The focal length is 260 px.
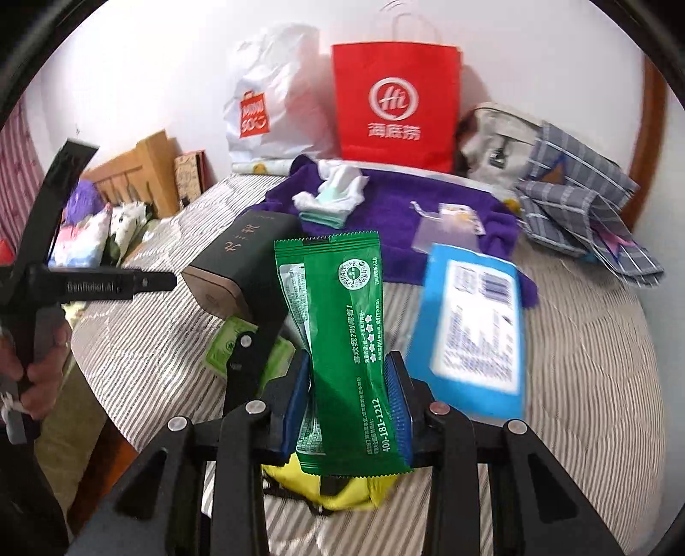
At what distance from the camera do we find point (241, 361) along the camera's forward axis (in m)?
0.20

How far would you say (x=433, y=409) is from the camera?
2.88 inches

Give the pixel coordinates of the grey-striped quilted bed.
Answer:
(578, 385)

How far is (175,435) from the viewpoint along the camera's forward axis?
0.184 ft

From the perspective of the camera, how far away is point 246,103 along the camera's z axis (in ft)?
1.38

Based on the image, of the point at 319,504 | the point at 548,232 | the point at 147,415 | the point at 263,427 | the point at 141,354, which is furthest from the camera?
the point at 548,232

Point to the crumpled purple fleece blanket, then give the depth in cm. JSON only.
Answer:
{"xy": [394, 205], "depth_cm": 39.2}

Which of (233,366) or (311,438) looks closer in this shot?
(311,438)

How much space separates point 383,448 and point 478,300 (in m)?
0.14

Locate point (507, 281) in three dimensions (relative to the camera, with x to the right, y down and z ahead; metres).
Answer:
(0.140, -0.008, 0.203)

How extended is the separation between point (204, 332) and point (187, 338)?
2.3 centimetres

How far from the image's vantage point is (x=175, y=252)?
36.0cm

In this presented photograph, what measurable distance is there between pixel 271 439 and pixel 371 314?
0.06m

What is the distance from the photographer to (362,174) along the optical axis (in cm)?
42.5

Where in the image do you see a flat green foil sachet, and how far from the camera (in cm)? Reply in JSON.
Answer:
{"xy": [342, 342], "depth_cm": 10.7}

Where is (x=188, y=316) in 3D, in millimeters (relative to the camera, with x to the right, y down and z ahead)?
(-188, 31, 268)

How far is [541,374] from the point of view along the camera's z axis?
19.9 cm

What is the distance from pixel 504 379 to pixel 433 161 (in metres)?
0.42

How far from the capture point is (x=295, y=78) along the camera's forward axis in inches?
14.59

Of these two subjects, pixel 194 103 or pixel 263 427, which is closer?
pixel 263 427
